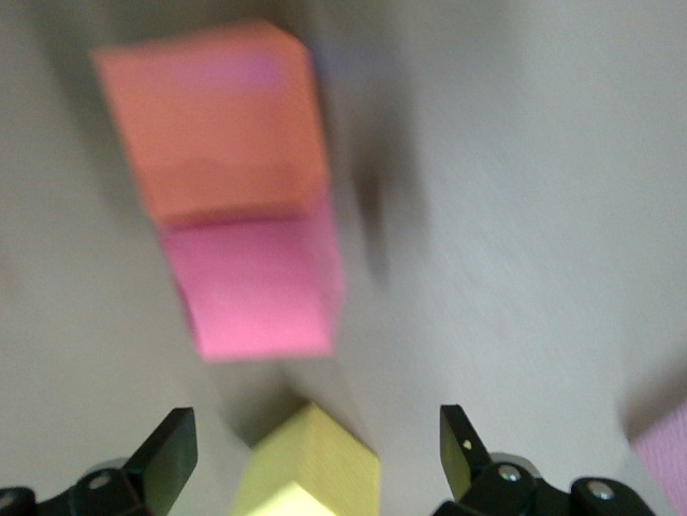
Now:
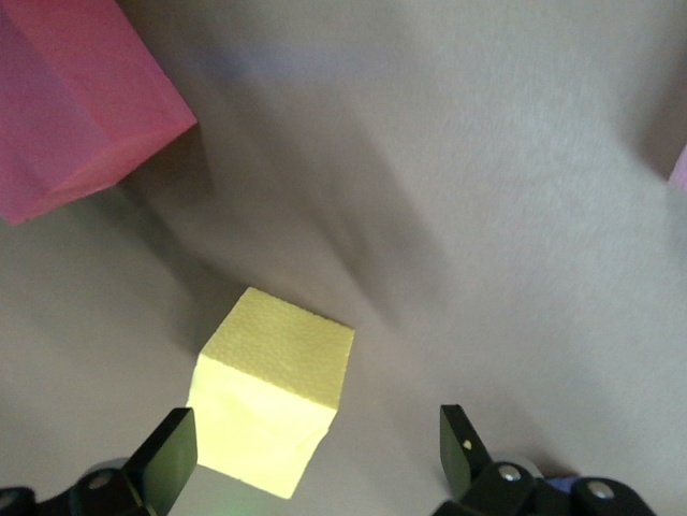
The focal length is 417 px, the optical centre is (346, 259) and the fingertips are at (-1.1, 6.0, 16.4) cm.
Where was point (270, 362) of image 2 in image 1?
[337, 495]
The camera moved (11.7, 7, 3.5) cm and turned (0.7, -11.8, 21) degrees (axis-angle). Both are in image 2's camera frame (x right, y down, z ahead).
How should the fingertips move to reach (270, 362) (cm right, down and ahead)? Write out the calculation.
In image 1: (337, 495)
Lens distortion: small
With the camera's turn undone = (337, 495) rotated by (-0.7, 11.8, -21) degrees = (513, 482)
Disparity in x = 513 - 270 = 243 px
Pixels from centre = 513 - 346 = 167 px
Depth = (focal length · move right - pixels from centre · move ahead) / disparity = (417 · 11.7 - 167 · 3.5) / 243 = (4878.9 - 584.5) / 243 = 4294.4 / 243 = 17.7 cm
Right of the camera = (x - centre x) · depth / focal length = (270 - 346) · 17.7 / 417 = -3.2 cm
Down from the camera = (y - centre y) · depth / focal length = (362 - 259) · 17.7 / 417 = 4.4 cm
From the fingertips = (right, down, depth) - fingertips = (-3.2, 4.4, 17.7) - (-1.1, 6.0, 16.4) = (-2.1, -1.6, 1.3) cm
Between the fingers? no
